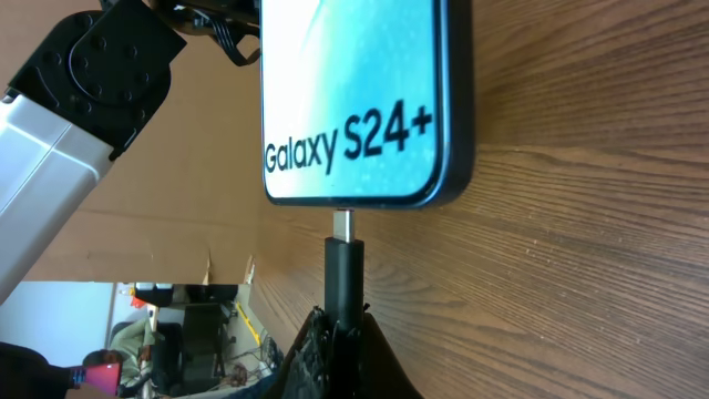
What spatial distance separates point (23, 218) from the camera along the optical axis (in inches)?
7.78

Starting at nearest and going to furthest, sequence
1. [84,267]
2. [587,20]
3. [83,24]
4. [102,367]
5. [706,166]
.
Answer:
[83,24], [706,166], [587,20], [84,267], [102,367]

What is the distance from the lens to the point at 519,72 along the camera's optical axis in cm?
35.0

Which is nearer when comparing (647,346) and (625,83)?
(647,346)

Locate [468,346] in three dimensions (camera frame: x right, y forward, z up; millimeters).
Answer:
(118, 361, -150)

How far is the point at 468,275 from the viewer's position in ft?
1.221

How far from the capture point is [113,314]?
3.466 m

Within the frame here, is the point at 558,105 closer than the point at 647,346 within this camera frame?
No

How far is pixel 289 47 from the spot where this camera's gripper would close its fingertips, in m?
0.077

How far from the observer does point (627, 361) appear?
0.251 meters

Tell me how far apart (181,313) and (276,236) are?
310.3 cm

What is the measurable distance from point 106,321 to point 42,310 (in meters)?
0.511

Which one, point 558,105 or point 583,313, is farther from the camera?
point 558,105

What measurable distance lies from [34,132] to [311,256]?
507 mm

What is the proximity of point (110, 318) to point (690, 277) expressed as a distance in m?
4.267

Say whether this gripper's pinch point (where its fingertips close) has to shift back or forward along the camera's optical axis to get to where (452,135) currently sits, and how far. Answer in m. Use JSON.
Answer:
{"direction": "back", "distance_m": 0.040}

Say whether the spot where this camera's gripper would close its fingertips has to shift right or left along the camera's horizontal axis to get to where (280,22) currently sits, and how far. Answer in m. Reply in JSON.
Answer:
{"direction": "left", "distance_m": 0.020}

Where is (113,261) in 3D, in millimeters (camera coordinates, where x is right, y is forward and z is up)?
(-508, 762, -135)

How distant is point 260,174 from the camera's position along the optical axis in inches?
35.65

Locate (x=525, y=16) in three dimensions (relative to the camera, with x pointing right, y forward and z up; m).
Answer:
(0.172, 0.352, 0.180)

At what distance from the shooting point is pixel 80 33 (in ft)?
0.598

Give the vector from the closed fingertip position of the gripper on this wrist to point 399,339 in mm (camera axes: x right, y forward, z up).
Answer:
(60, 350, -141)

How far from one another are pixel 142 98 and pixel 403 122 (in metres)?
0.196

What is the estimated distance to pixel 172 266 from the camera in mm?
825

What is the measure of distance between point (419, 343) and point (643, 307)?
230 mm

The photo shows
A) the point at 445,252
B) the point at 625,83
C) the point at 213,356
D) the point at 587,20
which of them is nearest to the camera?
the point at 625,83

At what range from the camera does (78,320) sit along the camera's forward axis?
3.326 meters
